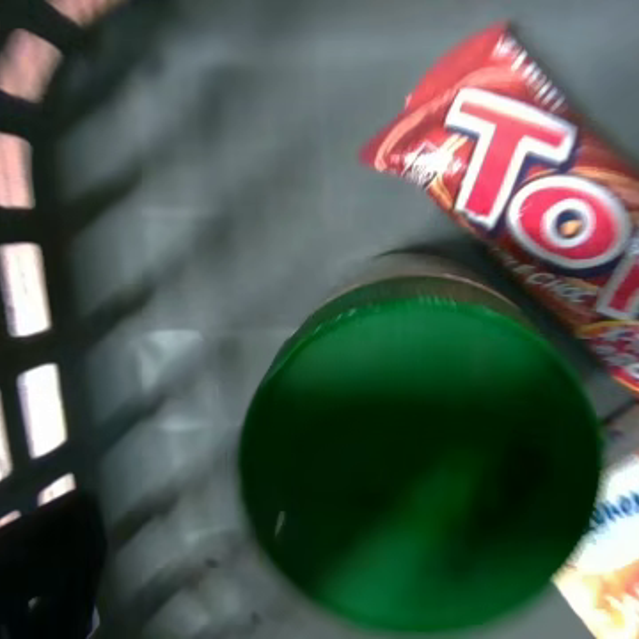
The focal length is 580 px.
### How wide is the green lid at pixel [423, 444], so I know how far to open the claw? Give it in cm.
Approx. 6.1 centimeters.

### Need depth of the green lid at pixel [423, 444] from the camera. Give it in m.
Approx. 0.097 meters.

